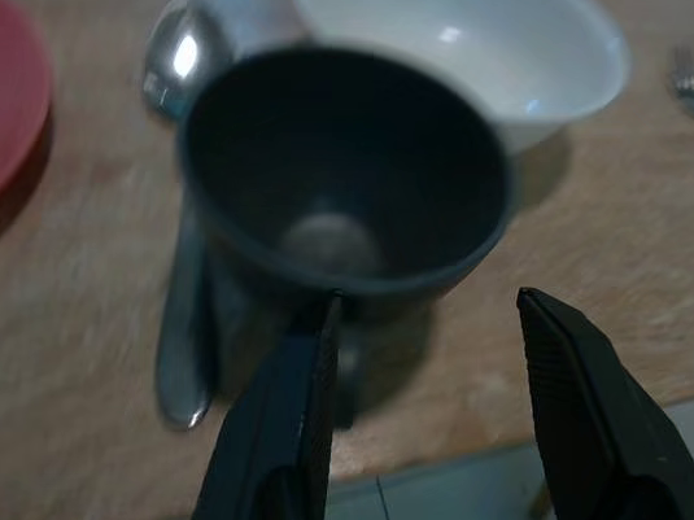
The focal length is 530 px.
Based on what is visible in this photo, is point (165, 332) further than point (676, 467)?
Yes

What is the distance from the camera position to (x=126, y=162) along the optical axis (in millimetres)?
193

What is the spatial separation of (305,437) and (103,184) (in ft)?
0.486

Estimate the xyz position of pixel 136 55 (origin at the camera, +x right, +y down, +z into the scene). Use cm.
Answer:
(-9.2, -9.0, 22.9)

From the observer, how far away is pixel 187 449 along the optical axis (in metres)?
0.142

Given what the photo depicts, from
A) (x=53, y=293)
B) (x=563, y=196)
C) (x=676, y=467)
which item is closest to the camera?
(x=676, y=467)

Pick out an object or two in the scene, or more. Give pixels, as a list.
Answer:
- cup [341, 180]

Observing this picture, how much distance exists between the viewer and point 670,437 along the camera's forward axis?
0.069m

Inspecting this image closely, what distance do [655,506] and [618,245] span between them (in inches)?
6.97

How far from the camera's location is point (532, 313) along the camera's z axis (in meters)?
0.096

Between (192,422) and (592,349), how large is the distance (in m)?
0.109

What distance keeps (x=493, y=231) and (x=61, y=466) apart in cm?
12.0

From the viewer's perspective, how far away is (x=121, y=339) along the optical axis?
156 millimetres

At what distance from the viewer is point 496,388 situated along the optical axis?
6.80 inches

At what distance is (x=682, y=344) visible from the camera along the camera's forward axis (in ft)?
0.651

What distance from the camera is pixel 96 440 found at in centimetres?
13.9

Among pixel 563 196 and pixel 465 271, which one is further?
pixel 563 196

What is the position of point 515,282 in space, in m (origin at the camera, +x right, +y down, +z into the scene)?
(0.065, 0.009, 0.199)
